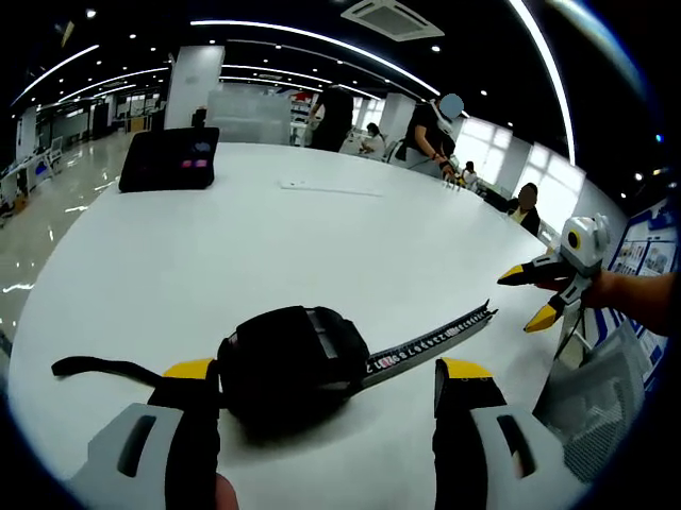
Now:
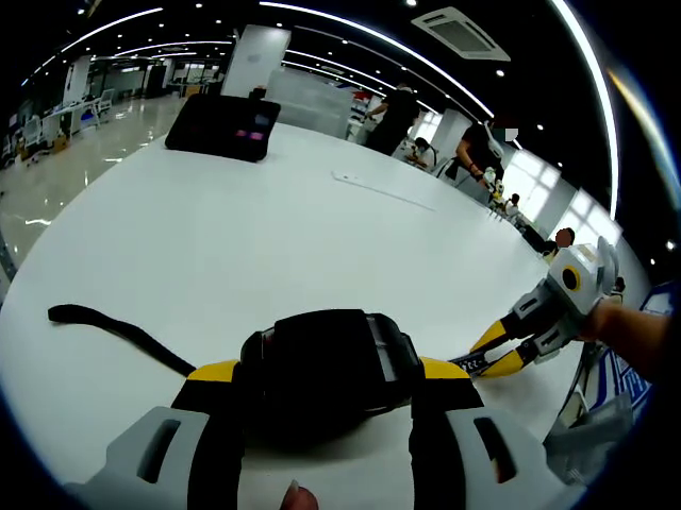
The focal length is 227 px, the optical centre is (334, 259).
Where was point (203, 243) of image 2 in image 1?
[170, 279]
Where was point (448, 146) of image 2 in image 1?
[396, 129]
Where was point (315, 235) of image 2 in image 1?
[270, 247]
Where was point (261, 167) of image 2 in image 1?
[210, 191]
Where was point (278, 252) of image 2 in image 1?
[238, 271]
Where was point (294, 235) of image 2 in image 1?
[250, 252]
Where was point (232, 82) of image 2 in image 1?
[174, 108]
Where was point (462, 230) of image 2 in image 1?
[418, 209]
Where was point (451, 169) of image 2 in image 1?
[400, 151]
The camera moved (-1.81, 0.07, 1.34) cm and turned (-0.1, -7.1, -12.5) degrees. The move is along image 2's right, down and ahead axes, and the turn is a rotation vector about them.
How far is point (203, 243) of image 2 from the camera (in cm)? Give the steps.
In image 1: (170, 279)
Lens distortion: too large to triangulate
Depth ≈ 20.0 cm
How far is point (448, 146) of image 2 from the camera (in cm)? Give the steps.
In image 1: (396, 129)
Lens distortion: too large to triangulate
Depth ≈ 502.1 cm
